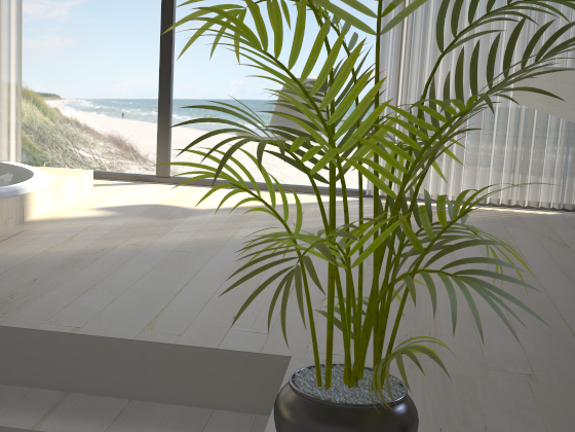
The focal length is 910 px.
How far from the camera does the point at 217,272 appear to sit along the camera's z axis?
10.8ft

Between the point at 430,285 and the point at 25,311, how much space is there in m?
1.59

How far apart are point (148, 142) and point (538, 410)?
45.2 ft

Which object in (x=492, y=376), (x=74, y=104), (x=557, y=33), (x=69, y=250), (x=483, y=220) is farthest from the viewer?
(x=74, y=104)

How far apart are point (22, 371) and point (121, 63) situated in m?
13.1

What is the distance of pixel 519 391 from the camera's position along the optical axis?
2.28 metres

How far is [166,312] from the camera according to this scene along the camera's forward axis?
2749 millimetres

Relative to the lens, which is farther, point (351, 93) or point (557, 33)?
point (557, 33)

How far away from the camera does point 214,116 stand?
51.1 ft

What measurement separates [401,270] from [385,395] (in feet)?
6.40

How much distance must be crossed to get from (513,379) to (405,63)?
303cm

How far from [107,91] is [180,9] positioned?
1.83 metres

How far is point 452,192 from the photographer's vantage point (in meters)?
5.20

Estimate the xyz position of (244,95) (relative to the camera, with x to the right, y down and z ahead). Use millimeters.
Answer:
(-734, -2062, 15542)

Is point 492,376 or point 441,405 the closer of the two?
point 441,405

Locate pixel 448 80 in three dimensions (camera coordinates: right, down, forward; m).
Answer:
(0.28, -0.24, 1.64)

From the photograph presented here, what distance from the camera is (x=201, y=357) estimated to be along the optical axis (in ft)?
8.01

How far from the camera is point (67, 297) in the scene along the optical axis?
9.30 ft

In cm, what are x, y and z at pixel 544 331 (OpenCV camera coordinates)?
(77, 35, 281)

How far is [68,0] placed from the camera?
14668 millimetres

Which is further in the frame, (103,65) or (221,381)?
(103,65)

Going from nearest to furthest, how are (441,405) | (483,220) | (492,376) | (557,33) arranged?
1. (557,33)
2. (441,405)
3. (492,376)
4. (483,220)

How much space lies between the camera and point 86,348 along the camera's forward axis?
2478 mm
